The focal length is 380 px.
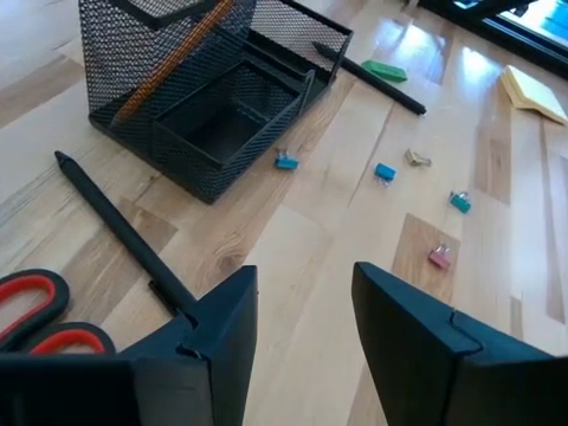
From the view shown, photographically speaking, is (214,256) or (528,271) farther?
(528,271)

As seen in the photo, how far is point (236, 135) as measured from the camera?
0.962 feet

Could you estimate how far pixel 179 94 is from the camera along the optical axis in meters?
0.244

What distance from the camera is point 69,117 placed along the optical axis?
0.255m

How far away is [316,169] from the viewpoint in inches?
11.77

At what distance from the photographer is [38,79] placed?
0.877ft

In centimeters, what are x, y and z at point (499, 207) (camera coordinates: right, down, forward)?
(18.9, -0.5, 34.0)

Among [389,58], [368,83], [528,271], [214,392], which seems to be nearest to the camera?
[214,392]

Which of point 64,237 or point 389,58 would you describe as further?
point 389,58

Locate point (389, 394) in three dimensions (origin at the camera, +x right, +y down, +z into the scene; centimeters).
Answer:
(2.3, 3.9, 8.2)

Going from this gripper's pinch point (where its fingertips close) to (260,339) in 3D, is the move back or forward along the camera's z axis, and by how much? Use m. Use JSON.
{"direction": "forward", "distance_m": 0.095}

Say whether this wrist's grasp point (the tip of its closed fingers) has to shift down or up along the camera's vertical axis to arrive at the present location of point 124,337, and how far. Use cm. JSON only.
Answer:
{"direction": "down", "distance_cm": 4.1}

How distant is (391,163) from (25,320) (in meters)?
0.280

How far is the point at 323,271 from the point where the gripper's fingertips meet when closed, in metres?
0.136

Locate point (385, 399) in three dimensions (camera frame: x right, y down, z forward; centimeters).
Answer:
(2.2, 4.1, 8.5)

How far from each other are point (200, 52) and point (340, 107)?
0.527ft

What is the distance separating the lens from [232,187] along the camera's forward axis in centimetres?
26.2

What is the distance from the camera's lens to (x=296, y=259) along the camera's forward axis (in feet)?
0.794

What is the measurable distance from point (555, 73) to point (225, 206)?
0.597 metres

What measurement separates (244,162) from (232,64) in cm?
8.5

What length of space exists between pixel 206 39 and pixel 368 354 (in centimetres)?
21.2

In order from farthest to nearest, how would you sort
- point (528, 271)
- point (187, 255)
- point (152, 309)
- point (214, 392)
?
point (528, 271) → point (187, 255) → point (152, 309) → point (214, 392)

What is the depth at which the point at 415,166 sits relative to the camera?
1.114 ft

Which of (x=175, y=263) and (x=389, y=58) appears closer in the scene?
(x=175, y=263)

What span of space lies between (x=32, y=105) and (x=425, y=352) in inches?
11.23

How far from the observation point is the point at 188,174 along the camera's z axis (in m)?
0.237

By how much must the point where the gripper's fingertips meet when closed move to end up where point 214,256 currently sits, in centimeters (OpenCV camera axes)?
(-4.8, 0.5, 11.7)
